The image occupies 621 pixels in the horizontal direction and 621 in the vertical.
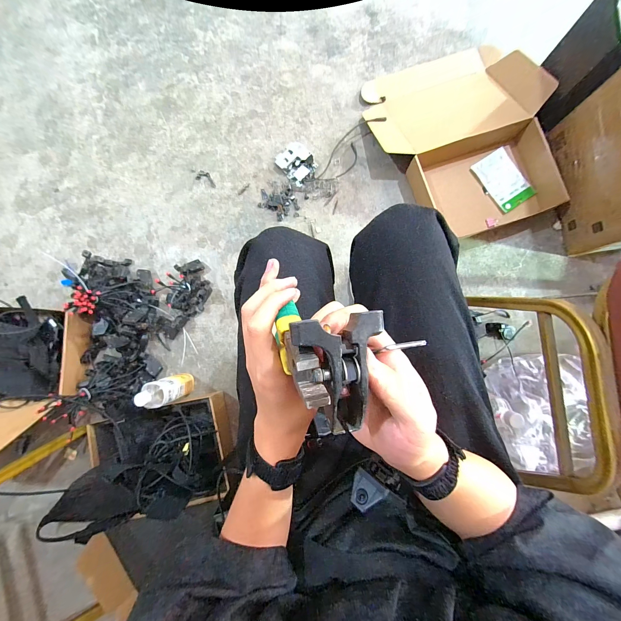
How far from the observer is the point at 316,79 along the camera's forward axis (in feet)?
2.879

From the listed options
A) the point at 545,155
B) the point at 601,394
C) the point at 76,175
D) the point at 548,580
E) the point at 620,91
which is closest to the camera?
the point at 548,580

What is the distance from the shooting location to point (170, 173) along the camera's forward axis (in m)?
0.881

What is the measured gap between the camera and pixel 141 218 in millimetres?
879

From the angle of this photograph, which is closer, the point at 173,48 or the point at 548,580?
the point at 548,580

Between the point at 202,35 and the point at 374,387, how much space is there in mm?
1295

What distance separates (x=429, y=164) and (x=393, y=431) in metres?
0.877

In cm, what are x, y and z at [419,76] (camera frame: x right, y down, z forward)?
(35.3, -75.8, 87.3)

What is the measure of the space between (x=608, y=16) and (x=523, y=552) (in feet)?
3.417

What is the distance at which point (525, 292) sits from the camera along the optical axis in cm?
83.9

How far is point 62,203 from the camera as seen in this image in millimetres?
896

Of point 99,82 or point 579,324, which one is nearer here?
point 579,324

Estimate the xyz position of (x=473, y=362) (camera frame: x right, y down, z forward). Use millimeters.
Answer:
(199, 64, 329)

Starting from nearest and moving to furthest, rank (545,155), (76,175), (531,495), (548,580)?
(548,580) < (531,495) < (545,155) < (76,175)

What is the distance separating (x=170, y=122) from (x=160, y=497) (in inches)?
43.53

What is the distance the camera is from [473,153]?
2.718ft

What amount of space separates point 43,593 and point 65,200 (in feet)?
4.001

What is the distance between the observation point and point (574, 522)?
25.9 cm

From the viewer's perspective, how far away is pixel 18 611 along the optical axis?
0.809 meters

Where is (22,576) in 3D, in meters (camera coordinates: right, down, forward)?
(-0.879, 0.812, 0.821)

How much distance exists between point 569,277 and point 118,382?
4.645 feet

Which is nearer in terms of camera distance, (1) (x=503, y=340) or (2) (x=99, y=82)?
(1) (x=503, y=340)

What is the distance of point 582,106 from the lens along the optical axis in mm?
695
